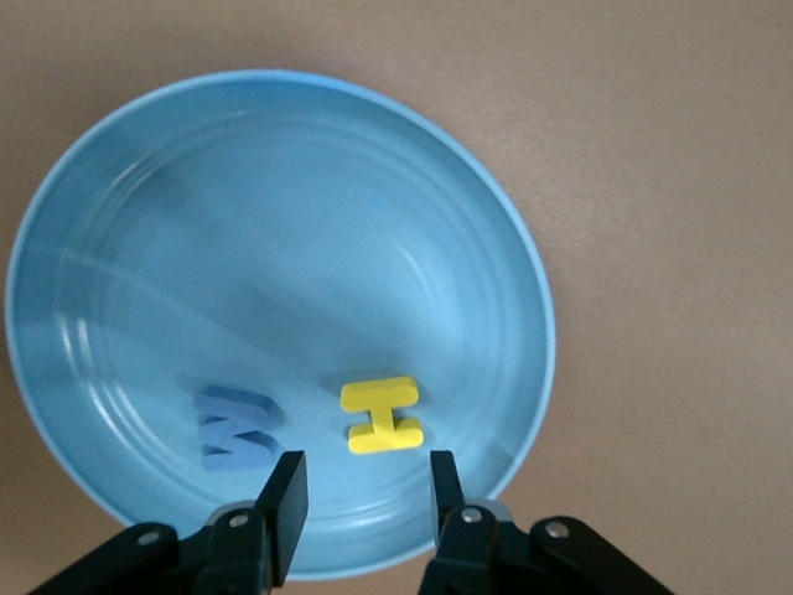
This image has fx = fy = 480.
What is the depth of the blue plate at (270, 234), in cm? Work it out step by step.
Physical span ≈ 19.2 cm
Opposite edges: (20, 230), (546, 406)
Span in pixels = √((546 - 20)² + (406 - 230)²) = 555 px
Depth = focal length · physical span / span in pixels = 480 · 19.2 / 555 = 16.6 cm
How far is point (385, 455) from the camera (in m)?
0.21
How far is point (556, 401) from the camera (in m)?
0.20
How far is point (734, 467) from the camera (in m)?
0.21
